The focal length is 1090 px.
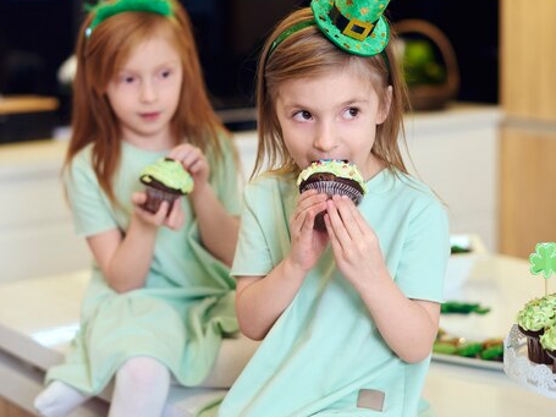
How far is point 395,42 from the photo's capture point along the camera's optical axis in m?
1.44

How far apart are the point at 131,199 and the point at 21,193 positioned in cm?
120

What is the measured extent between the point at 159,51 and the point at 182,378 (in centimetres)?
56

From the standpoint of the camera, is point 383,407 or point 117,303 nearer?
point 383,407

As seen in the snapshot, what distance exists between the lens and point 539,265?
4.20 ft

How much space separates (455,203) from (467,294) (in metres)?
1.79

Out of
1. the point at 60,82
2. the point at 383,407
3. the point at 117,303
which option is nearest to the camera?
the point at 383,407

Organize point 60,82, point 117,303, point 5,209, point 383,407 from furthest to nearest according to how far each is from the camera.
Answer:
point 60,82 > point 5,209 > point 117,303 > point 383,407

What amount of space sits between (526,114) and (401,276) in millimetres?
2467

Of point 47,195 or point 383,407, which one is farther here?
point 47,195

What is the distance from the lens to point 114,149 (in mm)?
1885

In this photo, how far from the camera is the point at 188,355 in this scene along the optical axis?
1.64 m

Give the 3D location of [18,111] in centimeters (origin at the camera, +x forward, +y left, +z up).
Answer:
(319, 76, 28)

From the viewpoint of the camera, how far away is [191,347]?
5.41ft

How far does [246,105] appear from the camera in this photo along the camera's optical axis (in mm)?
3749

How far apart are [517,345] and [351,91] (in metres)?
0.38

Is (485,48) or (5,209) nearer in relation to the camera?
(5,209)

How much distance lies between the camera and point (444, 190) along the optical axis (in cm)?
374

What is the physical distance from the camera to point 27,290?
7.01 feet

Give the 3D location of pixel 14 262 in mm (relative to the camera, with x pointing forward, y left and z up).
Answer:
(3003, 729, -148)

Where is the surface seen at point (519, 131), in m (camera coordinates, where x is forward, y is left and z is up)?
(3.76, -0.84, 0.27)

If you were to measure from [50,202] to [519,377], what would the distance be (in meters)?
1.98

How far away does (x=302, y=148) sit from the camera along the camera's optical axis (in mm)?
1375
